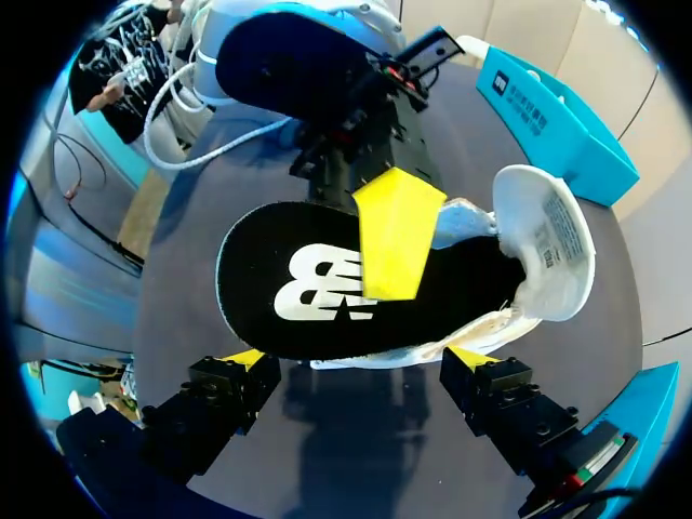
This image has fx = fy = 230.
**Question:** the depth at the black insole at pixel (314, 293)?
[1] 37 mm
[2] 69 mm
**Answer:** 2

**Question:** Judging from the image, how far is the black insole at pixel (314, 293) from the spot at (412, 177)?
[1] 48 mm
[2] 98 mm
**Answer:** 1

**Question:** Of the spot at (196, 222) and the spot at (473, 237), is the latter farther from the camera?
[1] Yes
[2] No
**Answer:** 2

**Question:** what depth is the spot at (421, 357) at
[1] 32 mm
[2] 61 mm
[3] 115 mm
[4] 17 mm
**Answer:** 3

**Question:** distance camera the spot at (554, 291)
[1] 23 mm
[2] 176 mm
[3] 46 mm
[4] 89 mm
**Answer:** 4

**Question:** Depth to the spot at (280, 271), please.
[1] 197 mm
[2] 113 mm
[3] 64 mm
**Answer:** 3

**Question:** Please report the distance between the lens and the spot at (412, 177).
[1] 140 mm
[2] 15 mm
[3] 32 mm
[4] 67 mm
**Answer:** 4

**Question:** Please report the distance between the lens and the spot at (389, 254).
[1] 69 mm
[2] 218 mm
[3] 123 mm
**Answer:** 1

